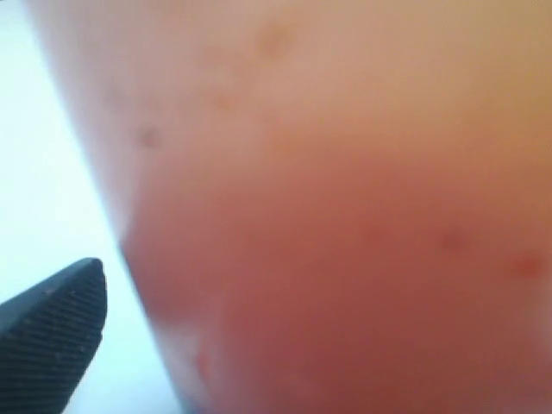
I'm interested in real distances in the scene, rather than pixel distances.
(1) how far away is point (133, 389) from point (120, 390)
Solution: 0.4 cm
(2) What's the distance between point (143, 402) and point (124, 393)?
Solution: 0.7 cm
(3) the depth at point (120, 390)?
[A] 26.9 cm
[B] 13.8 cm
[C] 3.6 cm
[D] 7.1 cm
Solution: B
